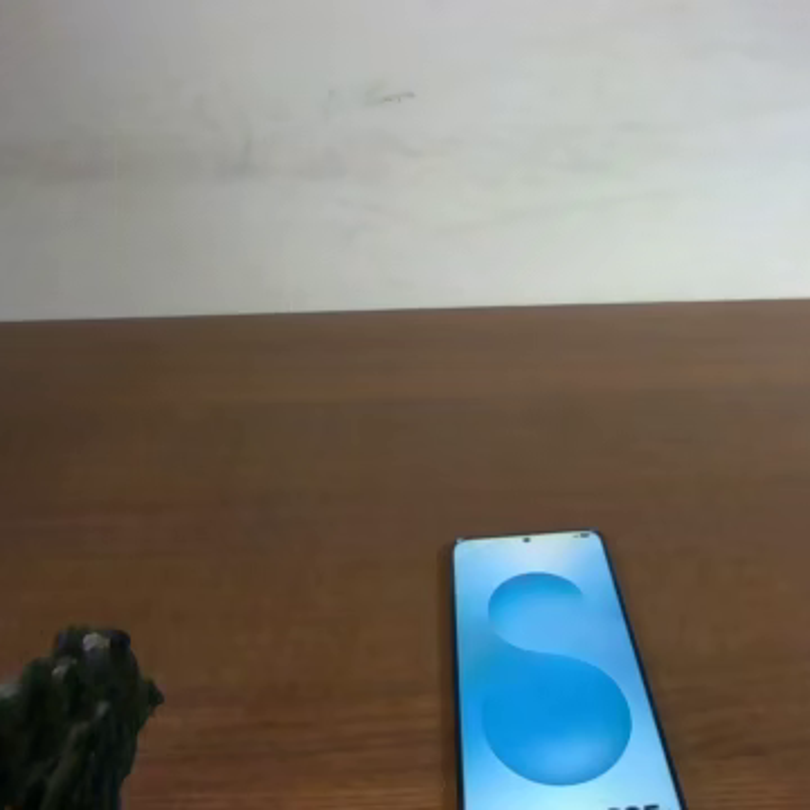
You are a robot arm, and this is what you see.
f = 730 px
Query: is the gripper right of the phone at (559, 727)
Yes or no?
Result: no
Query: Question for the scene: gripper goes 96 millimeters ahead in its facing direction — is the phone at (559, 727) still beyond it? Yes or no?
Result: yes
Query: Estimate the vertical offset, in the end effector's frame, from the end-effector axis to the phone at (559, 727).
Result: down by 154 millimeters
